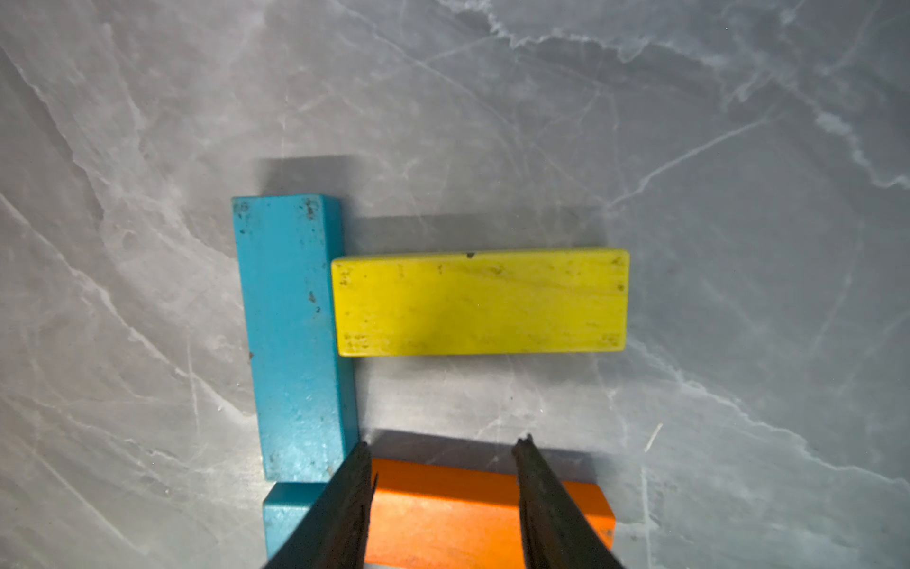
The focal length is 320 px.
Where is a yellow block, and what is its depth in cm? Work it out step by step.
Position in the image: (488, 301)
Edge pixels: (335, 305), (627, 299)
Size in the image = √((627 − 335)² + (305 − 299)²) = 292 px
True size ≈ 9.0 cm
Distance = focal length × true size ÷ size in the image = 320 × 9.0 ÷ 292 = 9.9 cm
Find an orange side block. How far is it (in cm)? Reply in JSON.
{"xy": [443, 514], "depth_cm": 11.0}
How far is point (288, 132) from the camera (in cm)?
10.9
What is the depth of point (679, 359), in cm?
11.3
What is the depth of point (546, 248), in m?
0.109
